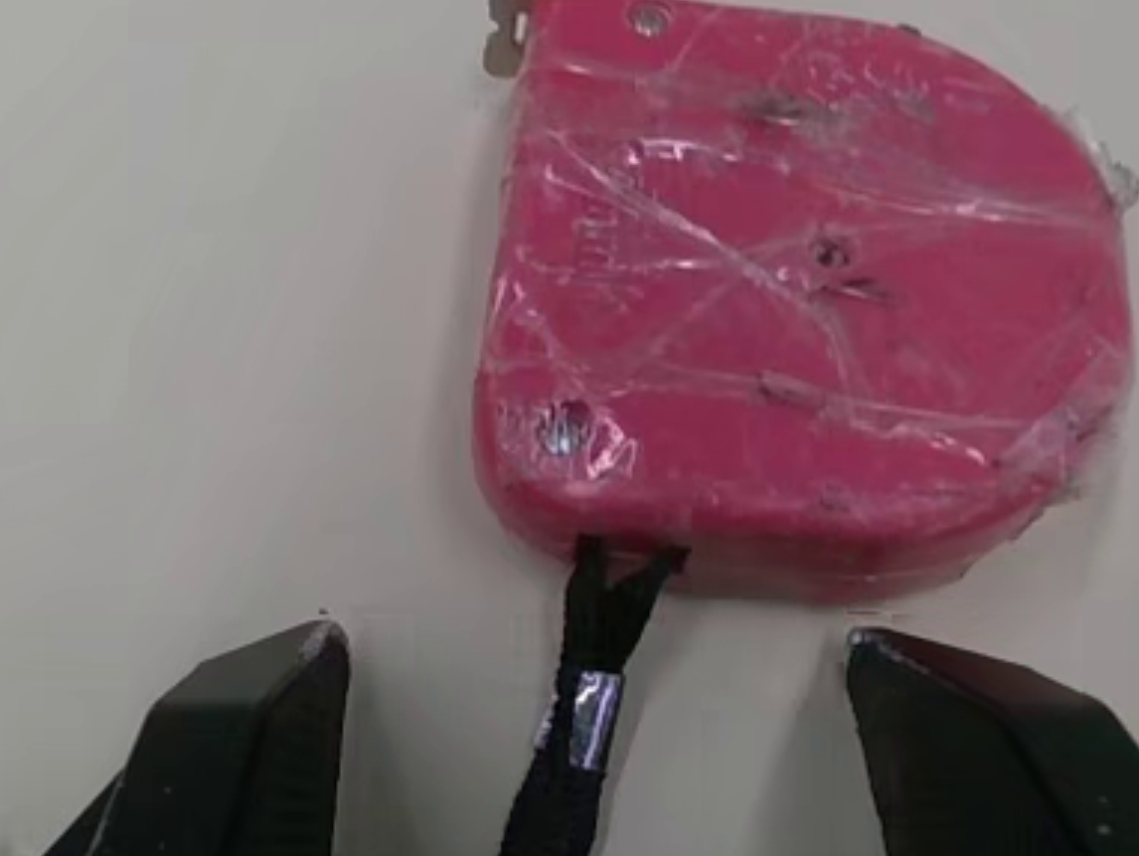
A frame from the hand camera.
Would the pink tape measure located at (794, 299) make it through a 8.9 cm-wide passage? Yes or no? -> yes
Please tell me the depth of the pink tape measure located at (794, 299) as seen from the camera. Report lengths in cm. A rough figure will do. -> about 11 cm
